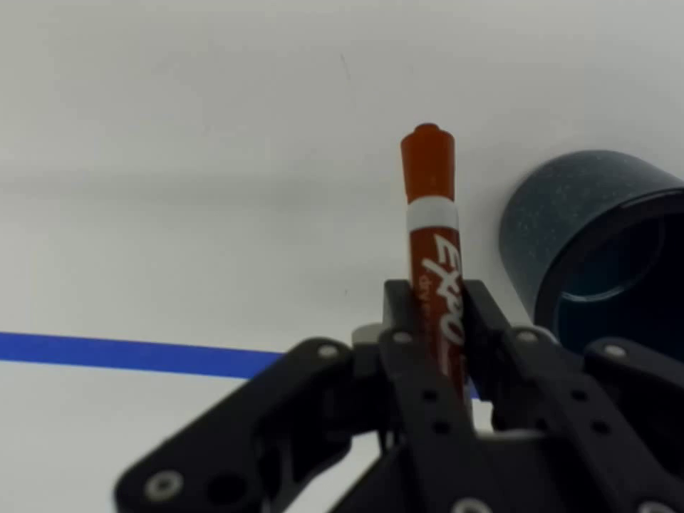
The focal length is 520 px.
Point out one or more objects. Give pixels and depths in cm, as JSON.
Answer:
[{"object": "cup", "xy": [554, 207], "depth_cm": 24.6}]

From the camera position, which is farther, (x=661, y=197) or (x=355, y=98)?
(x=355, y=98)

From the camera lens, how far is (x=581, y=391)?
0.324 feet

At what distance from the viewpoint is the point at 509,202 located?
0.300 m

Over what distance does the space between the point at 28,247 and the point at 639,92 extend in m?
0.365

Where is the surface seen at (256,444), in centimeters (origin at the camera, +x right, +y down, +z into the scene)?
(-1.5, 3.3, 9.2)

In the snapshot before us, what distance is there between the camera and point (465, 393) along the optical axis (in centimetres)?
15.1

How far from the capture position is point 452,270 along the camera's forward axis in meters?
0.162

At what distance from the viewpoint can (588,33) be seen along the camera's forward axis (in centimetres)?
26.3

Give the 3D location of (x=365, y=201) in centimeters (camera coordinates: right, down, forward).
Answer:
(1.4, -3.2, 30.4)

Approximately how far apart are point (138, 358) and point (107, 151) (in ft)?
0.462

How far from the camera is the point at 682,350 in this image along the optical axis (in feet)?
0.804

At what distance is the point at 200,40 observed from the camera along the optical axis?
0.275 meters

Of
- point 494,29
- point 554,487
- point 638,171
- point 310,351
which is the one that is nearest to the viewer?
point 554,487

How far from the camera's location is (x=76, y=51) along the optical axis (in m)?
0.280

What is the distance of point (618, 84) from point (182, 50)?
0.228m

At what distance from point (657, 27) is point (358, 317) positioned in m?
0.223

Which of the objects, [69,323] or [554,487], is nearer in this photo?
[554,487]
